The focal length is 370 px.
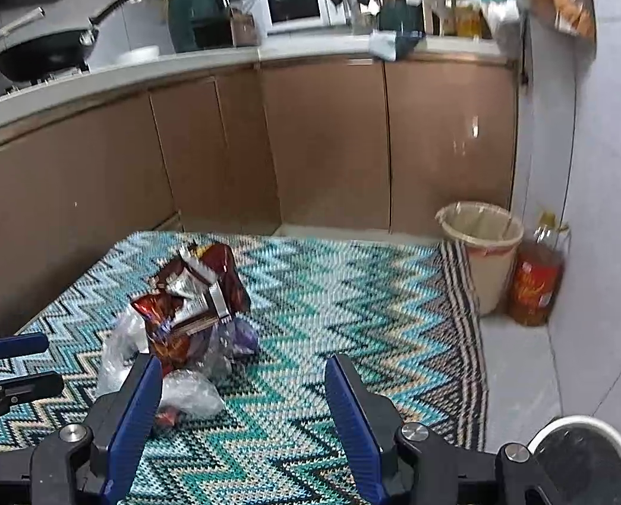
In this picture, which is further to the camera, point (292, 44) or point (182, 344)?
point (292, 44)

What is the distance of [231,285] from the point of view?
0.342m

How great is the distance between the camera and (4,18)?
0.672m

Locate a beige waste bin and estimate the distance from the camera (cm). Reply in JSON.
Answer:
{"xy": [481, 242], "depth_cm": 91.1}

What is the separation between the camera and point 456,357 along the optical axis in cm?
34.3

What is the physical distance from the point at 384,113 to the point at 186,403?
111.7 centimetres

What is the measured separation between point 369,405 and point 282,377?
263 mm

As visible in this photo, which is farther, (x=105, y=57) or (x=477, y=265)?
(x=105, y=57)

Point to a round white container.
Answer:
(588, 480)

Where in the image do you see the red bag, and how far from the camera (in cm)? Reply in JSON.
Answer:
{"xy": [196, 295], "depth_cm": 33.8}

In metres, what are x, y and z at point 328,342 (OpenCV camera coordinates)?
(0.020, 0.095, 0.381)

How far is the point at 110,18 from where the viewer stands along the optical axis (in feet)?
3.646

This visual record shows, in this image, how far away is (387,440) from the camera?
3.14 inches

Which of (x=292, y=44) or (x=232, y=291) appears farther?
(x=292, y=44)

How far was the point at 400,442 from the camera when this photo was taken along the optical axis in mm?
79

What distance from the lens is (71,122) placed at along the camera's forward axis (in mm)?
528

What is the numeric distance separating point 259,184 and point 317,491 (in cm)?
114.8

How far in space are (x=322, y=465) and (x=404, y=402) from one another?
0.094 metres

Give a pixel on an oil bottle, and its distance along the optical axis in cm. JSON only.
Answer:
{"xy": [538, 272], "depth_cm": 91.4}

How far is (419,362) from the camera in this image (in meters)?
0.344

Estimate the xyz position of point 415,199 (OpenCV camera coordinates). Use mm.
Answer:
(382, -189, 1272)
